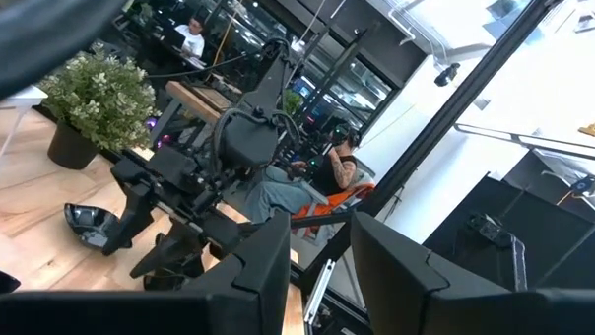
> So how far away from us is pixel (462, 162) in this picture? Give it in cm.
397.6 cm
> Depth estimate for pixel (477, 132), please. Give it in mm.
3874 mm
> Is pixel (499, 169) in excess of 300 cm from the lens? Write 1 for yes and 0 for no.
1
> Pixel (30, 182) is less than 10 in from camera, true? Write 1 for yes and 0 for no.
0
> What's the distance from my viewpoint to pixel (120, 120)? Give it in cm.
53.8 cm
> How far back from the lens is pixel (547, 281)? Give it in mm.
1811 mm
